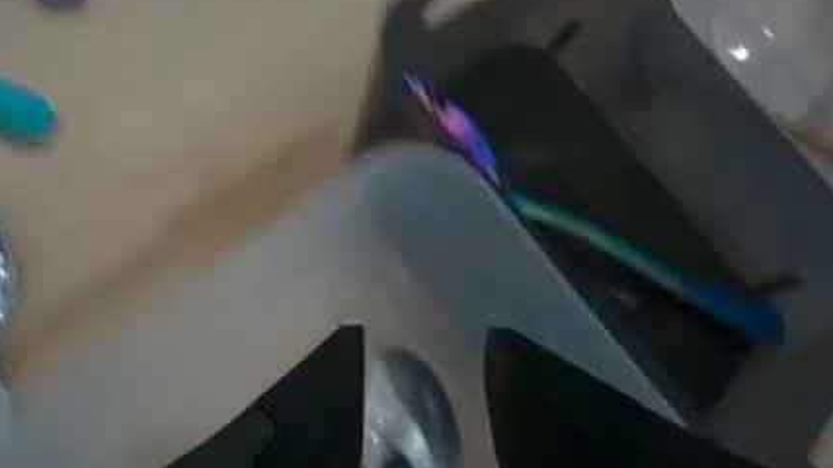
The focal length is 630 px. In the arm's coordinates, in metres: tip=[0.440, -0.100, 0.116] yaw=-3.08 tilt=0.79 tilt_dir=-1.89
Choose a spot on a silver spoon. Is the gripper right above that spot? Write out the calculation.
Silver spoon: at (410, 420)
Where the gripper would land: (285, 426)
Error right in the image ≈ 0.044 m
Error up in the image ≈ 0.003 m
Image right, in the arm's axes = (cos(yaw), sin(yaw)) = (cos(-3.08), sin(-3.08)) = (-0.998, -0.062)
Image up, in the arm's axes = (-sin(yaw), cos(yaw)) = (0.062, -0.998)
Move = error right × image right + error up × image up = 0.044 × (-0.998, -0.062) + 0.003 × (0.062, -0.998) = (-0.044, -0.006) m
New position = tip + move = (0.440, -0.100) + (-0.044, -0.006) = (0.396, -0.106) m
Length of the move = √((-0.044)² + (-0.006)²) = 0.044 m
Lined up (within 0.02 m)? 0.044 ≥ 0.02, so no
